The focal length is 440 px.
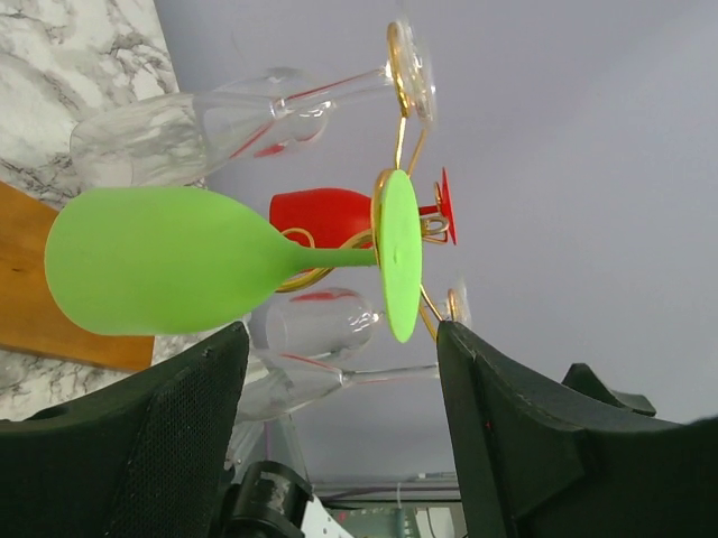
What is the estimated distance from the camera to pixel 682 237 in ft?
1.911

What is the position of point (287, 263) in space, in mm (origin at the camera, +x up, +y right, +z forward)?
(5, -36, 212)

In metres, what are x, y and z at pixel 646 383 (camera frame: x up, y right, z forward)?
(-0.167, 0.434, 0.667)

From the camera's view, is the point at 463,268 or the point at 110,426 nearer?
the point at 110,426

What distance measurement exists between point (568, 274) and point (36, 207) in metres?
0.630

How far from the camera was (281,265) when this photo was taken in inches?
8.29

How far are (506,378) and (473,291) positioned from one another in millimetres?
596

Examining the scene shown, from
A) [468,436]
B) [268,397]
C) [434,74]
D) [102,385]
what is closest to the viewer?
[468,436]

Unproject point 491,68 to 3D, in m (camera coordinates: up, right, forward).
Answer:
(0.267, 0.167, 0.565)

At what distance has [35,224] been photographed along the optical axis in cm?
35.4

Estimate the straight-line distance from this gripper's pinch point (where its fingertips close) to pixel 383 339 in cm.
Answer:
59.3

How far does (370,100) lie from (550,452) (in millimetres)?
616

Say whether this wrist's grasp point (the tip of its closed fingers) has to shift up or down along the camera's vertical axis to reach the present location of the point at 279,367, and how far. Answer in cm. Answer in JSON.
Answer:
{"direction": "down", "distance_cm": 4.7}

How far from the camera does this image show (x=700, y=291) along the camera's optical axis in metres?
0.604

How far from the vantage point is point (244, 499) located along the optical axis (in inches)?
17.61

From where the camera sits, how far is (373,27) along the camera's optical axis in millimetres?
583

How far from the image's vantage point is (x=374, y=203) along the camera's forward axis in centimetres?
18.9

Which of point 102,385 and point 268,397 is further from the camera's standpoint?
point 102,385

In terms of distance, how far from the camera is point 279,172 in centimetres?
67.2

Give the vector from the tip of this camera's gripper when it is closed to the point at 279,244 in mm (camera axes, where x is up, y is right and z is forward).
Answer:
(33, -33, 62)

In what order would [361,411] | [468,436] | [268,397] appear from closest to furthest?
1. [468,436]
2. [268,397]
3. [361,411]

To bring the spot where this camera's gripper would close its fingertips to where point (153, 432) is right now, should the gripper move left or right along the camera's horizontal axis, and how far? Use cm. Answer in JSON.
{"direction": "left", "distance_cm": 3.1}

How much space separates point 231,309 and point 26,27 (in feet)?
1.253

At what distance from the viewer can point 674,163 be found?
553 millimetres

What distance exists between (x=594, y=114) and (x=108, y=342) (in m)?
0.616

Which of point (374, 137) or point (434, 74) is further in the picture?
point (374, 137)

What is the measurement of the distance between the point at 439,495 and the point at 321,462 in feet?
0.758
